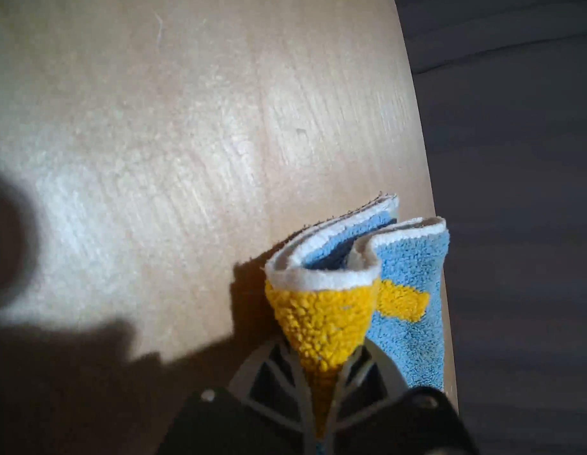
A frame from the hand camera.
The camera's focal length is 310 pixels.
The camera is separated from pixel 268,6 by 5 in.
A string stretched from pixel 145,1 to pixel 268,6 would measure 2 in.
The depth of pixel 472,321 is 34 in.
